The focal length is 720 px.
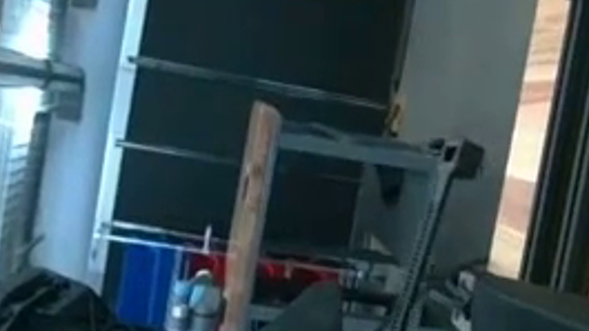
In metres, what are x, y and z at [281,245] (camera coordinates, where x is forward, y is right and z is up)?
(3.516, -0.061, -0.391)

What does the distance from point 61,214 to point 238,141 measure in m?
1.28

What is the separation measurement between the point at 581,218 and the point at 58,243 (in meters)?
4.62

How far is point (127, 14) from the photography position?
454.3 centimetres

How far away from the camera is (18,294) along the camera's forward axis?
52.5 cm

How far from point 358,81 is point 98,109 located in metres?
1.66

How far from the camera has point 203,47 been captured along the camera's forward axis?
4.47 metres

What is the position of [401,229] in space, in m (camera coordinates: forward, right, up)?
(2.786, 0.419, -0.252)

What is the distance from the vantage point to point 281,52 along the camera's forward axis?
4453 mm

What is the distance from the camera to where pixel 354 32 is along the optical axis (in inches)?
174.42

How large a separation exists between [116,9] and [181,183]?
1.17 meters

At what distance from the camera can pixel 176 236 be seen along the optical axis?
446.8 cm

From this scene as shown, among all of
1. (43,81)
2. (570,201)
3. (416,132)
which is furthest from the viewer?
(43,81)

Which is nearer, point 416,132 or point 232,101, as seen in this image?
point 416,132

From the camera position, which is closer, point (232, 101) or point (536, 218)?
point (536, 218)

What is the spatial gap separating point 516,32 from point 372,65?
1679mm

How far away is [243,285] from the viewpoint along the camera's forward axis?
7.540 ft

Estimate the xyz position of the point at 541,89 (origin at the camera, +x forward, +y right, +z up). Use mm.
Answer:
(603, 211, 65)

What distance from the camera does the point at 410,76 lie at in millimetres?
4256

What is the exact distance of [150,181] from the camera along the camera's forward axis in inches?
178.48

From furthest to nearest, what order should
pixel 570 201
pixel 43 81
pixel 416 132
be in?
1. pixel 43 81
2. pixel 416 132
3. pixel 570 201

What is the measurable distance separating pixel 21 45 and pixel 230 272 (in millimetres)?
2665
